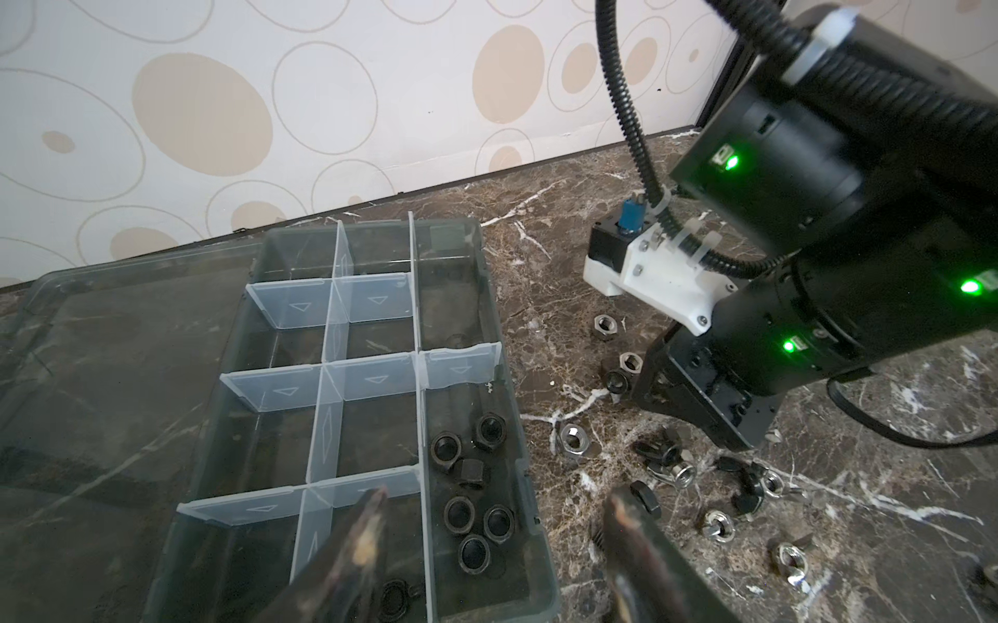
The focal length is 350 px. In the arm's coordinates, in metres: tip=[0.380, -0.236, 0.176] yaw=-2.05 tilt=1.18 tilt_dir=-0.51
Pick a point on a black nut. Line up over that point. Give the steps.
Black nut: pixel (473, 470)
Going straight down, the gripper lands at: (477, 573)
Error right in the image ≈ -0.005 m
Error up in the image ≈ 0.053 m
Image right, in the arm's axes = (cos(yaw), sin(yaw)) = (cos(-2.05), sin(-2.05)) = (-0.461, -0.887)
Image up, in the arm's axes = (-sin(yaw), cos(yaw)) = (0.887, -0.461)
Move = error right × image right + error up × image up = -0.005 × (-0.461, -0.887) + 0.053 × (0.887, -0.461) = (0.049, -0.020) m
Target = tip + move = (0.380, -0.236) + (0.049, -0.020) = (0.429, -0.256) m
Length of the move = √(0.049² + (-0.020)²) = 0.053 m
Lined up before moving (within 0.02 m)? 0.053 ≥ 0.02, so no
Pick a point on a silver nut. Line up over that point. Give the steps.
Silver nut: pixel (788, 556)
Going straight down, the gripper lands at: (477, 573)
Error right in the image ≈ 0.212 m
Error up in the image ≈ 0.010 m
Image right, in the arm's axes = (cos(yaw), sin(yaw)) = (cos(-2.05), sin(-2.05)) = (-0.461, -0.887)
Image up, in the arm's axes = (-sin(yaw), cos(yaw)) = (0.887, -0.461)
Move = error right × image right + error up × image up = 0.212 × (-0.461, -0.887) + 0.010 × (0.887, -0.461) = (-0.089, -0.193) m
Target = tip + move = (0.380, -0.236) + (-0.089, -0.193) = (0.291, -0.429) m
Length of the move = √((-0.089)² + (-0.193)²) = 0.213 m
Lined up before moving (within 0.02 m)? 0.213 ≥ 0.02, so no
